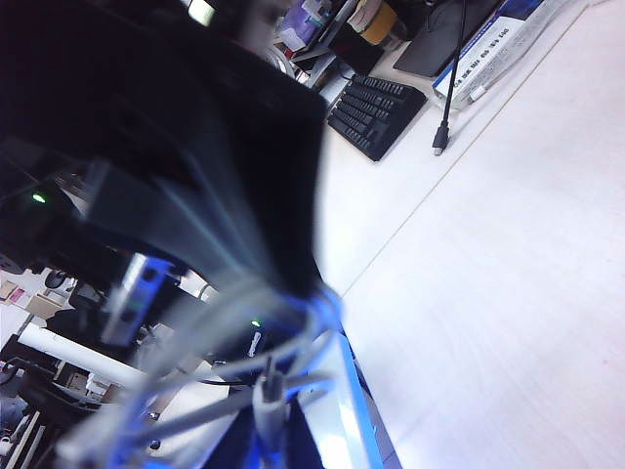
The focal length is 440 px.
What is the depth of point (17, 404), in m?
3.336
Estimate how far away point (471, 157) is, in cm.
56.0
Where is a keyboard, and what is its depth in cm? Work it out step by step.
Location: (376, 111)
Edges: (348, 141), (393, 83)
Size in the image = √((393 − 348)² + (141 − 83)²) = 73 px
Real size ≈ 13.8 cm
Depth = focal length × real size / size in the image = 440 × 13.8 / 73 = 83.2 cm
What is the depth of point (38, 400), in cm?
323.2
